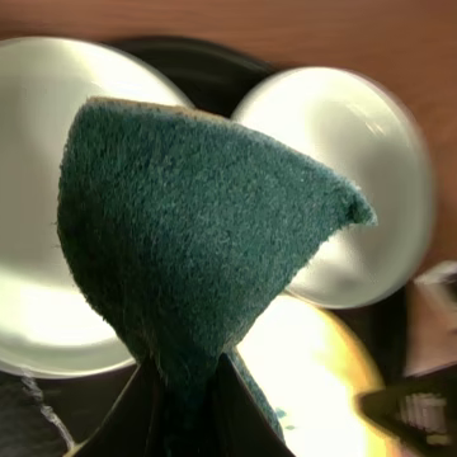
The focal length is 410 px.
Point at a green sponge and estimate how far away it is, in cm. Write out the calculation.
Position in the image: (201, 210)
Endpoints: (73, 124), (267, 304)
Size in pixels = √((267 - 73)² + (304 - 124)²) = 265 px
Physical size ≈ 5.7 cm
Depth = focal length × physical size / size in pixels = 410 × 5.7 / 265 = 8.8 cm
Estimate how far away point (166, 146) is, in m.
0.08
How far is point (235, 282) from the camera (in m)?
0.09
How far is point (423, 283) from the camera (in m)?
0.39
